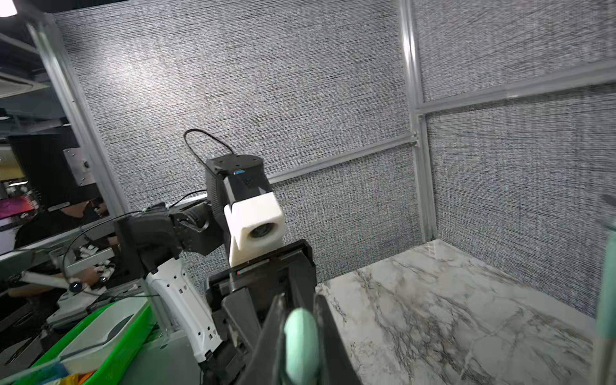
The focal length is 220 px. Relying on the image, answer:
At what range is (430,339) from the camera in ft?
1.676

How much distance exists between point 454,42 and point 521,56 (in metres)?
0.187

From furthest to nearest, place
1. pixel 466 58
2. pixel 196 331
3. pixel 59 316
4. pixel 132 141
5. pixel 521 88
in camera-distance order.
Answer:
pixel 59 316 → pixel 132 141 → pixel 466 58 → pixel 521 88 → pixel 196 331

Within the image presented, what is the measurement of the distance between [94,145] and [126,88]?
0.601 feet

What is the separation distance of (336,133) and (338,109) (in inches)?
3.15

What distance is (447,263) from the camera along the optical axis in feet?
2.393

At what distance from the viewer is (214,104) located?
0.695 m

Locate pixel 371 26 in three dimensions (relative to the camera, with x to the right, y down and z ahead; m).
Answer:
(0.246, -0.513, 0.739)

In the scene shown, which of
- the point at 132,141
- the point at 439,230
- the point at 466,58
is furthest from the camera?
the point at 439,230

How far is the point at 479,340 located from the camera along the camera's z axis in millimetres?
483

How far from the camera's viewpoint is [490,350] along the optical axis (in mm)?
460

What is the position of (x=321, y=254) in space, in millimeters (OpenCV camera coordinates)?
(85, 250, 854)

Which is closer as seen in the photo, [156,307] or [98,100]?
[98,100]

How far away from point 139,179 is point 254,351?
81.0 cm

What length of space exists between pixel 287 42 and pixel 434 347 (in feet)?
2.898

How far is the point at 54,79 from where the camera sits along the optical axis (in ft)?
1.921

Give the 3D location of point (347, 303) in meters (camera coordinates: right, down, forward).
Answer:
(0.151, 0.342, 0.679)

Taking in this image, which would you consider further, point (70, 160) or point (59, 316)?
point (59, 316)

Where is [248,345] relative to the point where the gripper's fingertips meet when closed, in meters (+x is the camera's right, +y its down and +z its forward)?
(-0.037, 0.053, 0.055)

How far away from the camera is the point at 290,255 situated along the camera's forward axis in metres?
0.213

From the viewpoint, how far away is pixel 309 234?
0.831 m

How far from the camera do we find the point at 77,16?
0.595 metres

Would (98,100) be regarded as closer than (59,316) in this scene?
Yes

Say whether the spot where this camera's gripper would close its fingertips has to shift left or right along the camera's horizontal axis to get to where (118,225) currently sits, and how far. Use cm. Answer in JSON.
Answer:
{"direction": "left", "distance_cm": 33.8}

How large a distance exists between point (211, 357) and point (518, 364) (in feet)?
1.993

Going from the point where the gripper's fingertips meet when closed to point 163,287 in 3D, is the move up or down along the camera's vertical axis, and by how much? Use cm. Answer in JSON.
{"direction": "down", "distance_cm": 13.6}

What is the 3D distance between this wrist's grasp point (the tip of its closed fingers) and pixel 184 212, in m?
0.289
